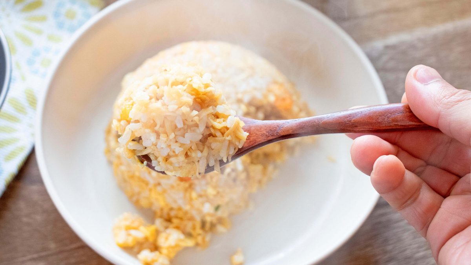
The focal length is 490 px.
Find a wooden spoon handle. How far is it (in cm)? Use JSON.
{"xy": [368, 120], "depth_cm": 23.8}
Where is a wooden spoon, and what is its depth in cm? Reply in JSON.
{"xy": [323, 127], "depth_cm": 24.5}
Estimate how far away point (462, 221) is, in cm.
23.7
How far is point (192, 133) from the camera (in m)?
0.226
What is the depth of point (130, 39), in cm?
32.6
